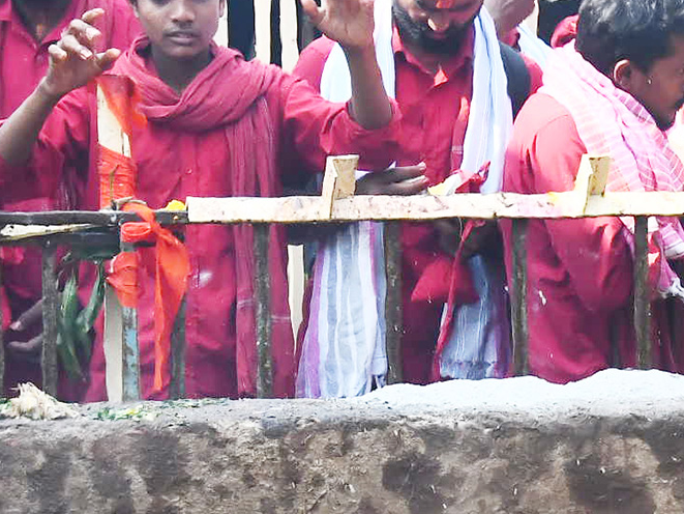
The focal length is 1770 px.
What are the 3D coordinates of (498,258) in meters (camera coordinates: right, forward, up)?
(0.34, 3.84, 0.00)

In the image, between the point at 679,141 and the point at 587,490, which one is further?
the point at 679,141

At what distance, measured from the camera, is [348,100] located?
384cm

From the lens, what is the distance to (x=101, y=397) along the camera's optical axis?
139 inches

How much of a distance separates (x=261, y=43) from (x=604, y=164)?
3.04 m

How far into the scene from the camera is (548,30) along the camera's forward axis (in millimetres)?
7491

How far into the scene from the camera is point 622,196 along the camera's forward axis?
120 inches

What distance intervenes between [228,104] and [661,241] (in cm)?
95

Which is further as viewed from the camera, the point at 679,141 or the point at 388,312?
the point at 679,141

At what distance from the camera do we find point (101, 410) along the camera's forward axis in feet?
9.01

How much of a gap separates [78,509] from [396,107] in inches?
62.9

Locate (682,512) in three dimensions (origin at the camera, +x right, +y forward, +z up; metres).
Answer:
(0.52, 2.71, -0.39)

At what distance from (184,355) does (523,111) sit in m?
1.13

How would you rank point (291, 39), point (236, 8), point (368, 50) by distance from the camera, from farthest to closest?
point (236, 8), point (291, 39), point (368, 50)

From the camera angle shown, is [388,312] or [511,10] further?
[511,10]

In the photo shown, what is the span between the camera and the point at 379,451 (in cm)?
267

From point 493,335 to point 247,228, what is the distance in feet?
1.96

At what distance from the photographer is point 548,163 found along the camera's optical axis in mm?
3669

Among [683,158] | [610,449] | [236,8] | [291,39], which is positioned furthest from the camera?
[236,8]

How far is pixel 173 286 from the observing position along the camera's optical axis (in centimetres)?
307

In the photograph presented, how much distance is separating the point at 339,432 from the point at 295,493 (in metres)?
0.11

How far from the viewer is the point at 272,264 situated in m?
3.65

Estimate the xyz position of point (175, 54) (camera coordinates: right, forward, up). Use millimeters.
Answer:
(-359, 3795, 436)
